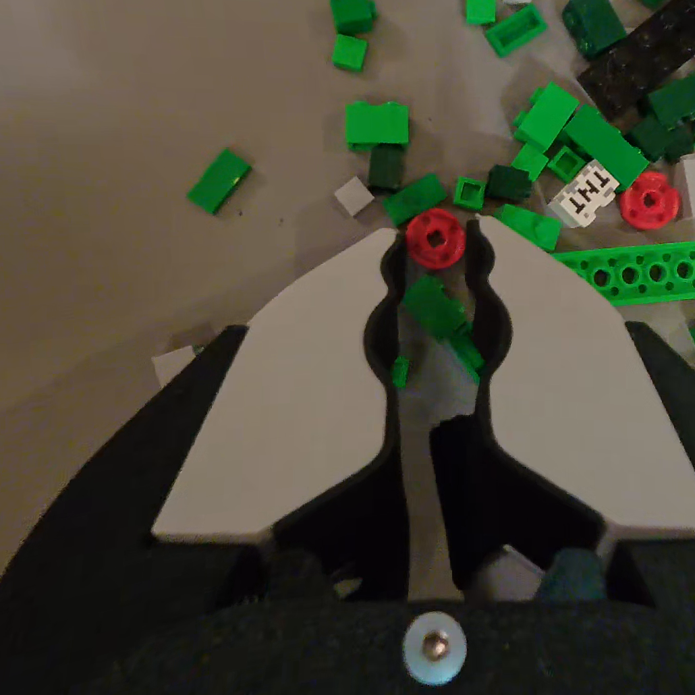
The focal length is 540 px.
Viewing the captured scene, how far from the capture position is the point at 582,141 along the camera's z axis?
0.130m

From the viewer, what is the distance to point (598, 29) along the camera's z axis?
4.97 inches

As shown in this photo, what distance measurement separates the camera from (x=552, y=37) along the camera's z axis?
13.5cm

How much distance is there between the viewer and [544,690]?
0.161 feet

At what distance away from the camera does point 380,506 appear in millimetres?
77

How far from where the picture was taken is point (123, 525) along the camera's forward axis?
0.073 metres

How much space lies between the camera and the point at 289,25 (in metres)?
0.140

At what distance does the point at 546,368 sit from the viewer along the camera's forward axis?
8.2cm
